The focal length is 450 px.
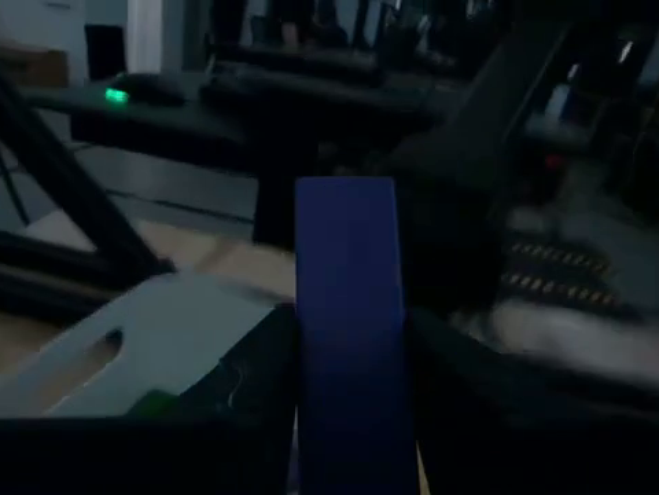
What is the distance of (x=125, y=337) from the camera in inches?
8.57

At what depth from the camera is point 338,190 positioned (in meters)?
0.106

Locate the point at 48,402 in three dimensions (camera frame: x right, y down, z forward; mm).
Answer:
(-163, 90, 248)

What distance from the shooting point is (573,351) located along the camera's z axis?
37.3 centimetres

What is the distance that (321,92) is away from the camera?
56.9 cm

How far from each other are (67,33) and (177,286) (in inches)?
182.89

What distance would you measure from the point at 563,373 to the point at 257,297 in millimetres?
234

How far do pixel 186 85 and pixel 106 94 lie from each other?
139 millimetres

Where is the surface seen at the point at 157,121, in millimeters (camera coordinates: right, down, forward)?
(-252, -183, 637)

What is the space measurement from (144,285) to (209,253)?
0.701 ft

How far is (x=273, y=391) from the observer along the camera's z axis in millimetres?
68

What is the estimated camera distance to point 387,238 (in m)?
0.103

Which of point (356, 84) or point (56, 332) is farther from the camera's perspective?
point (356, 84)

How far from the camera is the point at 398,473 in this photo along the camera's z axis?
0.285 feet

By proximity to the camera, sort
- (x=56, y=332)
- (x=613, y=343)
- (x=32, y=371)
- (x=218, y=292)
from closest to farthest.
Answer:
(x=32, y=371) → (x=218, y=292) → (x=56, y=332) → (x=613, y=343)

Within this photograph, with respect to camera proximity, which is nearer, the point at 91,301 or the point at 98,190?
the point at 98,190

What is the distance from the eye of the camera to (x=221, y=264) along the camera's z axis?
427mm
